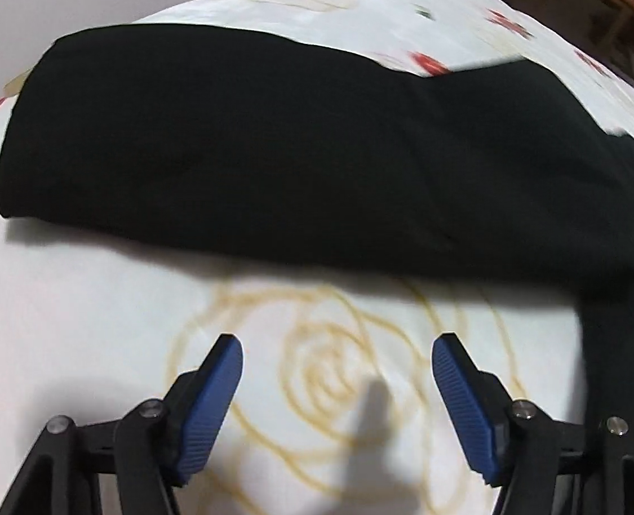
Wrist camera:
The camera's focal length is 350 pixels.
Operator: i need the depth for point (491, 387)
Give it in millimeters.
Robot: roughly 79 mm
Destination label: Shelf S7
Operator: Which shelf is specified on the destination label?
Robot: The destination label specifies shelf S7.
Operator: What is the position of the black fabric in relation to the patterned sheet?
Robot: On top of the sheet
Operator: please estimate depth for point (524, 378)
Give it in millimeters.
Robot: roughly 143 mm
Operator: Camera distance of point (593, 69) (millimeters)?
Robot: roughly 566 mm
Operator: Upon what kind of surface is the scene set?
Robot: A white, floral-patterned cloth
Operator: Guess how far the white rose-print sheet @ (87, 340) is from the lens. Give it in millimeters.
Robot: roughly 117 mm
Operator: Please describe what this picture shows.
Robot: The picture shows a piece of black fabric lying on a white floral cloth, with two open gripper fingers bearing blue pads in the foreground.
